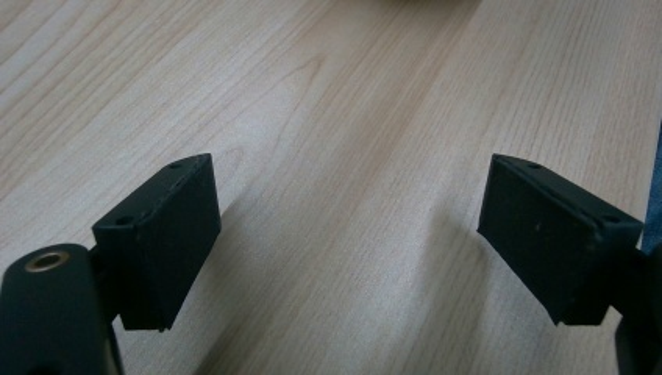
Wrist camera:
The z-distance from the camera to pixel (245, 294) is 4in.
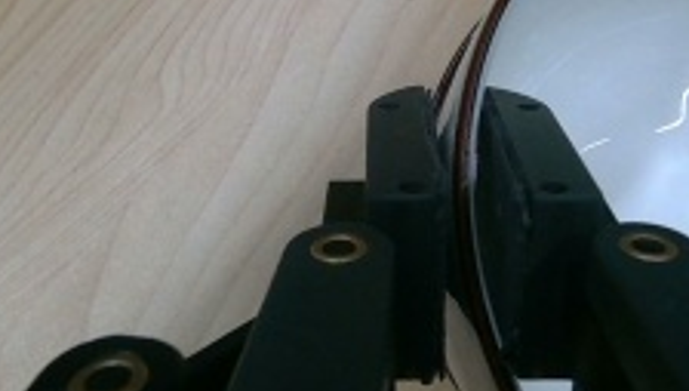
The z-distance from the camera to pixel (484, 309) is 4in.
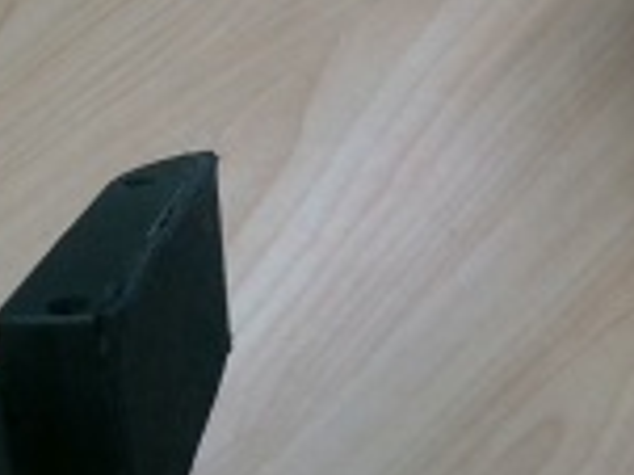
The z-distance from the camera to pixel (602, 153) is 10in.
